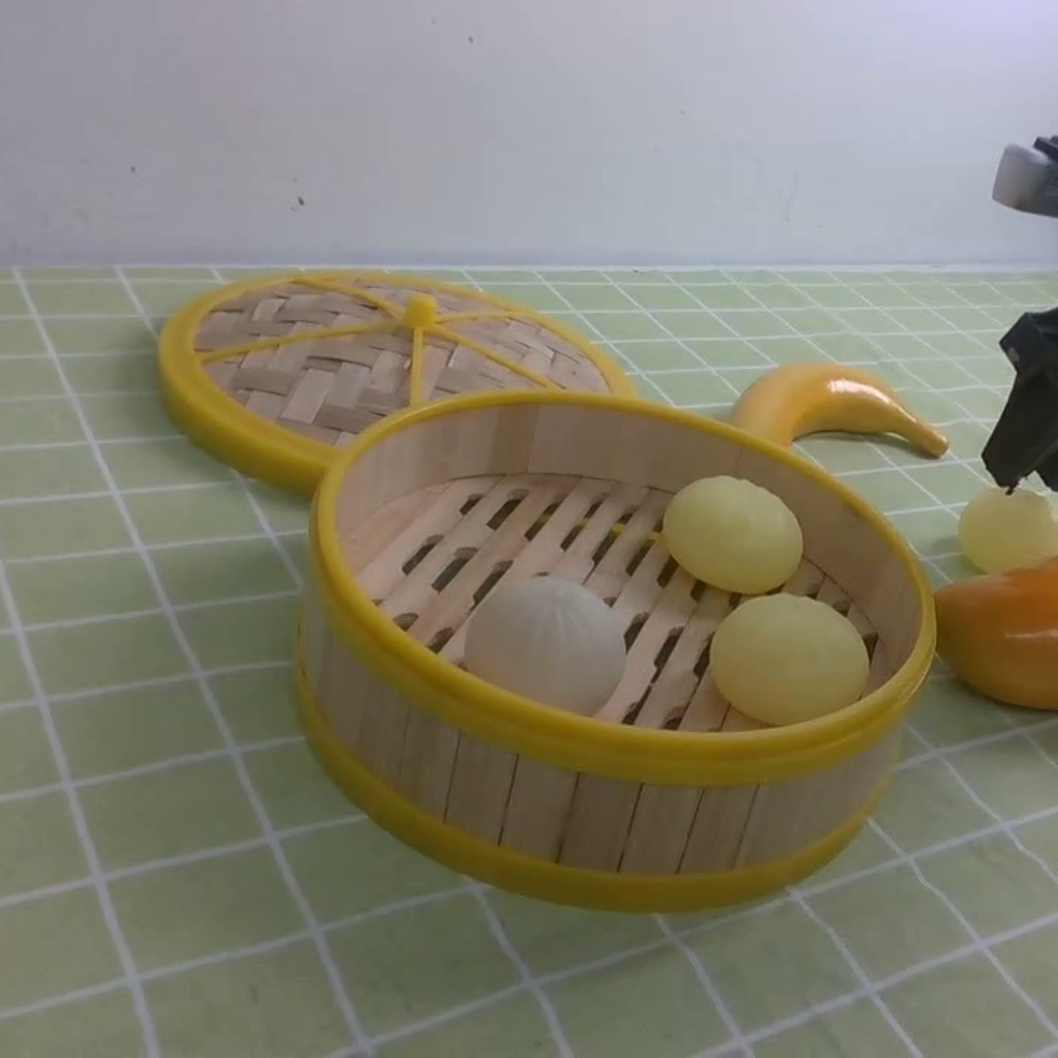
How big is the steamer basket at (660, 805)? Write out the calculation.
Physical size ≈ 19.6 cm
Edge pixels: (302, 611), (915, 693)
Size in pixels = √((915 − 302)² + (693 − 611)²) = 618 px
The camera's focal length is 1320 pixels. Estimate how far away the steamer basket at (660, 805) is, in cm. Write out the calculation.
Distance = focal length × physical size ÷ size in pixels = 1320 × 19.6 ÷ 618 = 41.9 cm
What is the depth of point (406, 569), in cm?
46.9
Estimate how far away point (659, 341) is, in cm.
78.6
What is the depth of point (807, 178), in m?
0.931
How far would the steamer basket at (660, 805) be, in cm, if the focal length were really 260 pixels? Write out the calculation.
Distance = focal length × physical size ÷ size in pixels = 260 × 19.6 ÷ 618 = 8.2 cm
